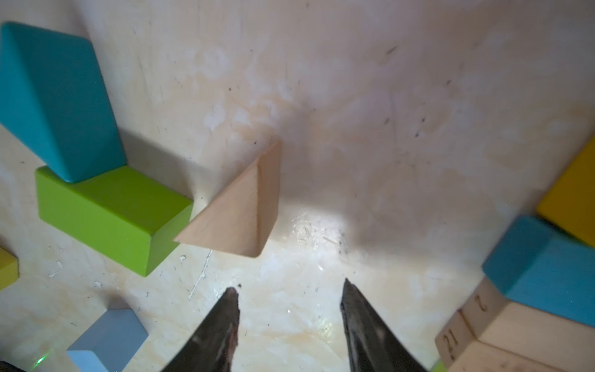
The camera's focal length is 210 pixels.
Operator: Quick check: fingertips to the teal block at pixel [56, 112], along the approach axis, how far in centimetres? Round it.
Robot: 3 cm
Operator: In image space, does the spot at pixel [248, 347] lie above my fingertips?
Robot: no
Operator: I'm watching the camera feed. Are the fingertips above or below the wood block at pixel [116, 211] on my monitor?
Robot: below
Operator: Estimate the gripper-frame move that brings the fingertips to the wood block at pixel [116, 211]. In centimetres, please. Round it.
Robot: 8 cm to the left, 3 cm up, 2 cm forward
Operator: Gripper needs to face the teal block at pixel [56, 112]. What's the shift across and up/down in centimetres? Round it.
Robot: 10 cm to the left, 7 cm up
